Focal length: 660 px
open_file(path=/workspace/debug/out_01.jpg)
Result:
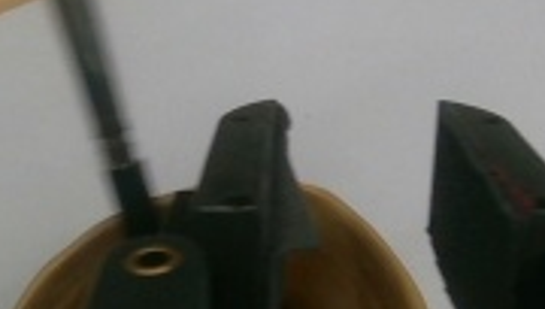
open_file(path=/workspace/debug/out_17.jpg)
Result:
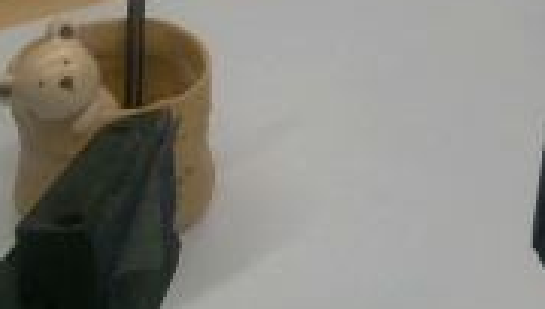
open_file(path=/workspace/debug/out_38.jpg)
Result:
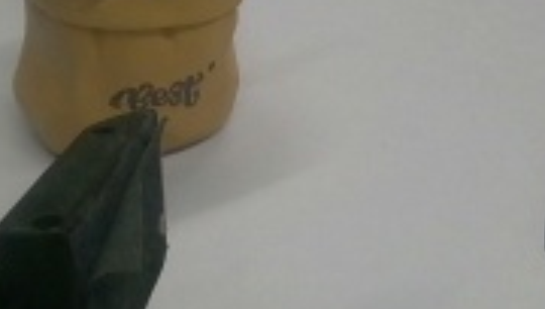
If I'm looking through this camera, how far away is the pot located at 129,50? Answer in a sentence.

The camera's distance to the pot located at 129,50 comes out to 21.8 cm.

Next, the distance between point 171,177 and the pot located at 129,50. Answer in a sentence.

A straight line from point 171,177 to the pot located at 129,50 would be 5.5 cm long.

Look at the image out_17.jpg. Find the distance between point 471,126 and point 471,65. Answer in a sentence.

Measured in 3D, the distance from point 471,126 to point 471,65 is 6.4 cm.

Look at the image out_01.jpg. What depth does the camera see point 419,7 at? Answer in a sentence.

Seen from the camera, point 419,7 lies at a depth of 25.9 cm.

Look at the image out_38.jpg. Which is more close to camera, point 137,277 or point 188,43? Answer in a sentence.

Of point 137,277 and point 188,43, the one in front from the camera's view is point 137,277.

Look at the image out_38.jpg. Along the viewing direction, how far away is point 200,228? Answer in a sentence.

Along the camera's viewing axis, point 200,228 is 23.4 cm out.

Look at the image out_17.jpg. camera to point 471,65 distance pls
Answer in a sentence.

Measured from the camera, point 471,65 is 41.9 cm away.

